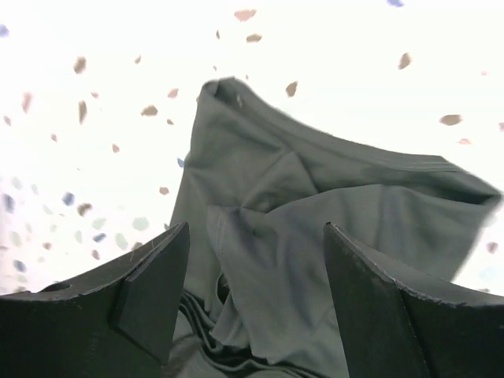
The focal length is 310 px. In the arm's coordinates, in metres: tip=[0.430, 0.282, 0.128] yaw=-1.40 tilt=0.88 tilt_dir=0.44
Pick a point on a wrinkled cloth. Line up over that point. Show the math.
Wrinkled cloth: pixel (315, 213)
Going straight down, the gripper lands at: (292, 213)
Offset right in the image ≈ 0.016 m
Offset up in the image ≈ 0.000 m
Image right, in the arm's axes = (cos(yaw), sin(yaw)) = (cos(-1.40), sin(-1.40)) = (0.170, -0.985)
Image up, in the arm's axes = (-sin(yaw), cos(yaw)) = (0.985, 0.170)
Move = offset right * image right + offset up * image up = 0.016 * (0.170, -0.985) + 0.000 * (0.985, 0.170) = (0.003, -0.016) m
Target = tip + move = (0.430, 0.282) + (0.003, -0.016) = (0.433, 0.266) m
Distance to move = sqrt(0.003^2 + (-0.016)^2) = 0.016 m
Lined up already (within 0.02 m)? 0.016 < 0.02, so yes
